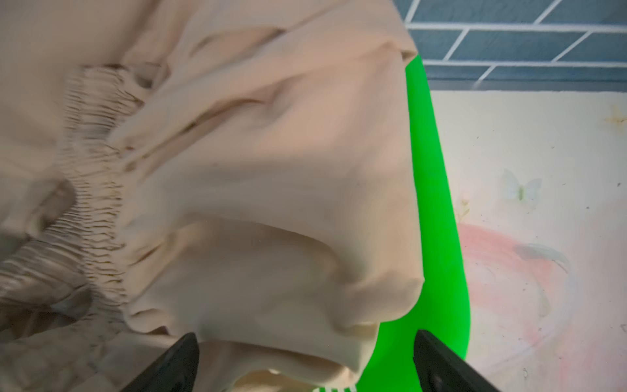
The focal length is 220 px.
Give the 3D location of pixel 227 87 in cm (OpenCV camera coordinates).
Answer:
(-3.8, -5.7, 10.7)

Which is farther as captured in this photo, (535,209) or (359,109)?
(535,209)

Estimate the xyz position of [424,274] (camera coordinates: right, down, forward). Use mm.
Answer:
(68, 33, 125)

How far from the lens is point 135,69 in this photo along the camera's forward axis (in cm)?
13.7

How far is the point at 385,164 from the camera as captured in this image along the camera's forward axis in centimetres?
11.2

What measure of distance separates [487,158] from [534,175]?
0.183 feet

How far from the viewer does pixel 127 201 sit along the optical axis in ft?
0.397

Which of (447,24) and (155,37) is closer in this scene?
(155,37)

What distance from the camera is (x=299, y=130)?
0.354 ft

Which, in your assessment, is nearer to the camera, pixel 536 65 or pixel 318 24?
pixel 318 24

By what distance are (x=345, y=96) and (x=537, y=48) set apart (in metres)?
0.267

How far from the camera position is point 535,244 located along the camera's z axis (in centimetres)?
23.8

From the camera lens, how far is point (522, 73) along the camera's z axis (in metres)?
0.256

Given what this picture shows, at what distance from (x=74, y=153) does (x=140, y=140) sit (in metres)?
0.039

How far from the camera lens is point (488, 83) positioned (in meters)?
0.269

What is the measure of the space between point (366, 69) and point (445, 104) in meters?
0.220

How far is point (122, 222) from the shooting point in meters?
0.122
